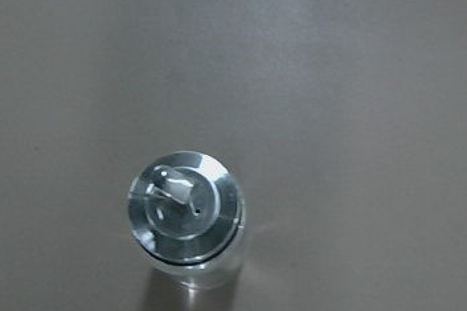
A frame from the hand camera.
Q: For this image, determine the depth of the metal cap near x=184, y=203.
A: It's 30 centimeters away.
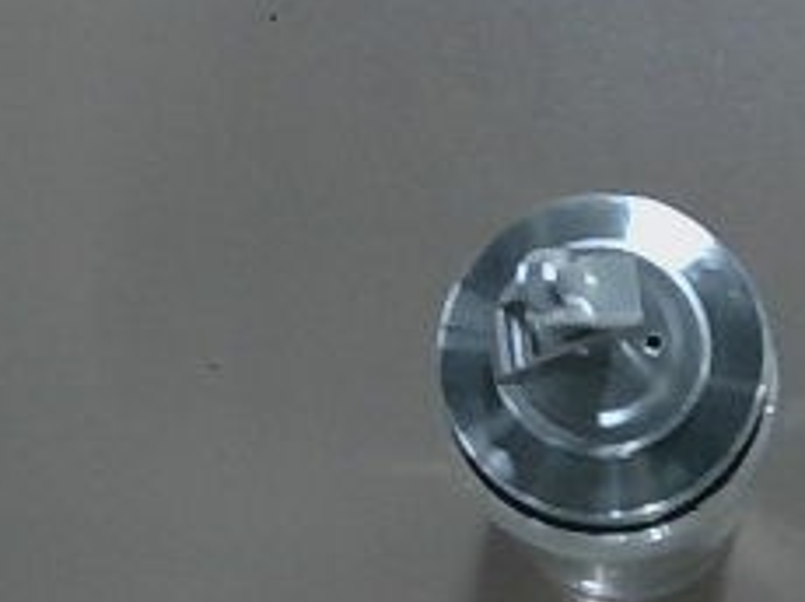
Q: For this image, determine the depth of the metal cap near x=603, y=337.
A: It's 24 centimeters away.
